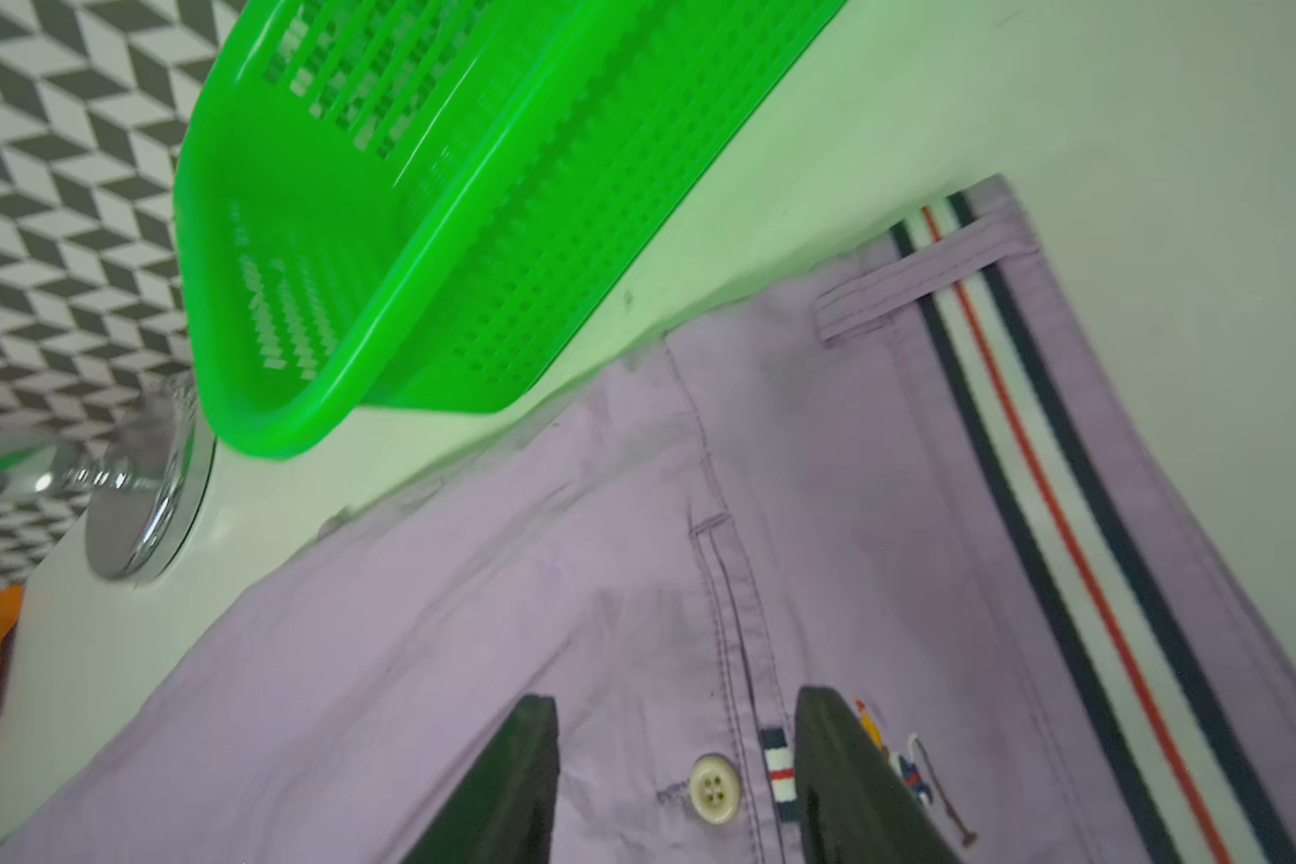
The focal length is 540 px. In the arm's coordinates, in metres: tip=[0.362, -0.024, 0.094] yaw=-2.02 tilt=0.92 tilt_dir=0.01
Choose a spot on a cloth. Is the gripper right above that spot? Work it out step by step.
Cloth: pixel (856, 494)
Where the gripper would land: (771, 659)
Error right in the image ≈ 0.028 m
Error up in the image ≈ 0.043 m
Image right, in the arm's axes = (cos(yaw), sin(yaw)) = (cos(-2.02), sin(-2.02)) = (-0.434, -0.901)
Image up, in the arm's axes = (-sin(yaw), cos(yaw)) = (0.901, -0.434)
Move = error right * image right + error up * image up = 0.028 * (-0.434, -0.901) + 0.043 * (0.901, -0.434) = (0.027, -0.044) m
Target = tip + move = (0.362, -0.024) + (0.027, -0.044) = (0.389, -0.068) m
Length of the move = sqrt(0.027^2 + (-0.044)^2) = 0.052 m
Lined up (within 0.02 m)? 0.052 >= 0.02, so no
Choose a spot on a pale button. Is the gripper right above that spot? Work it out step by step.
Pale button: pixel (716, 785)
Where the gripper would land: (771, 659)
Error right in the image ≈ -0.018 m
Error up in the image ≈ -0.031 m
Image right, in the arm's axes = (cos(yaw), sin(yaw)) = (cos(-2.02), sin(-2.02)) = (-0.434, -0.901)
Image up, in the arm's axes = (-sin(yaw), cos(yaw)) = (0.901, -0.434)
Move = error right * image right + error up * image up = -0.018 * (-0.434, -0.901) + (-0.031) * (0.901, -0.434) = (-0.020, 0.030) m
Target = tip + move = (0.362, -0.024) + (-0.020, 0.030) = (0.342, 0.006) m
Length of the move = sqrt((-0.020)^2 + 0.030^2) = 0.036 m
Lined up (within 0.02 m)? 0.036 >= 0.02, so no
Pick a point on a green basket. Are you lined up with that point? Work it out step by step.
Green basket: pixel (495, 65)
Where the gripper would land: (771, 659)
Error right in the image ≈ -0.136 m
Error up in the image ≈ 0.284 m
Image right, in the arm's axes = (cos(yaw), sin(yaw)) = (cos(-2.02), sin(-2.02)) = (-0.434, -0.901)
Image up, in the arm's axes = (-sin(yaw), cos(yaw)) = (0.901, -0.434)
Move = error right * image right + error up * image up = -0.136 * (-0.434, -0.901) + 0.284 * (0.901, -0.434) = (0.315, -0.001) m
Target = tip + move = (0.362, -0.024) + (0.315, -0.001) = (0.677, -0.025) m
Length of the move = sqrt(0.315^2 + (-0.001)^2) = 0.315 m
Lined up (within 0.02 m)? 0.315 >= 0.02, so no
